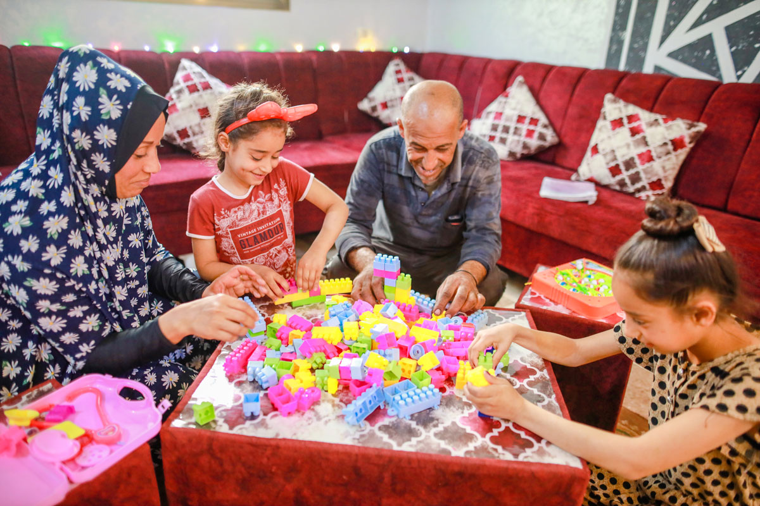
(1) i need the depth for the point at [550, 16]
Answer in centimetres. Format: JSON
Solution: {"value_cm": 305.3}
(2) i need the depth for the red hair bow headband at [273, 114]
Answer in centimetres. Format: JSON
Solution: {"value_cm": 146.2}
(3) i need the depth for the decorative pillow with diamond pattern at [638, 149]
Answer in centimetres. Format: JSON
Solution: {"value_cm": 235.9}
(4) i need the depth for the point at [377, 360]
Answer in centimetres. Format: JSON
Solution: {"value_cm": 117.1}
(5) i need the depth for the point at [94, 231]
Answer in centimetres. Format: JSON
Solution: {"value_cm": 123.2}
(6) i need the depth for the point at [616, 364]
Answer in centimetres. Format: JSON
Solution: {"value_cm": 146.0}
